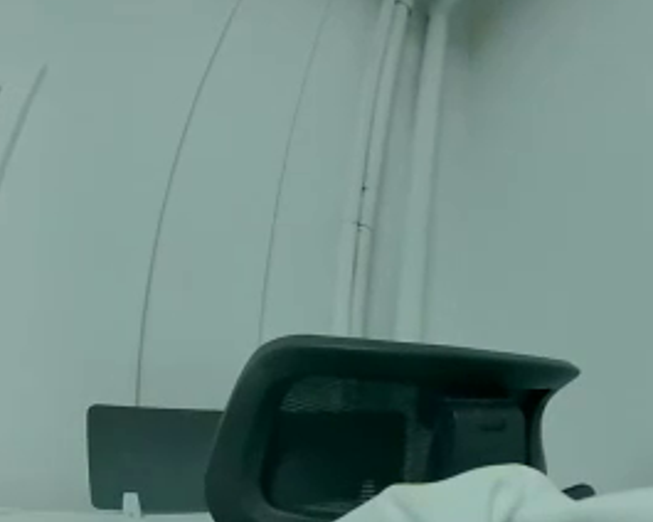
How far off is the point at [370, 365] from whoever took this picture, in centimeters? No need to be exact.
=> 22 centimeters
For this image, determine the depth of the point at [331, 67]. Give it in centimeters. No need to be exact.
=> 133 centimeters
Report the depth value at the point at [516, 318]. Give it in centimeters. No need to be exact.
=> 100 centimeters
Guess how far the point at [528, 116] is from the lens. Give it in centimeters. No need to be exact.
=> 116 centimeters
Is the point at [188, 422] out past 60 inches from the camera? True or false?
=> false
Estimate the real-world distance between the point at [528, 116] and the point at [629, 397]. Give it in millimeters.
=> 999 millimeters
